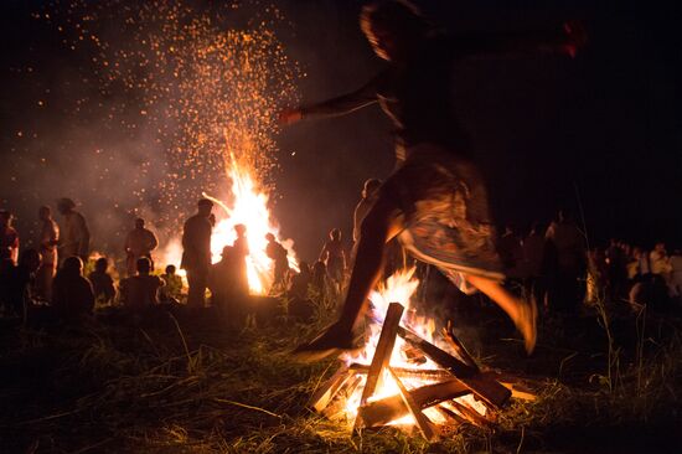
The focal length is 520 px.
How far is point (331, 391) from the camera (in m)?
2.922
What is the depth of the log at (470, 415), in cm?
273.2
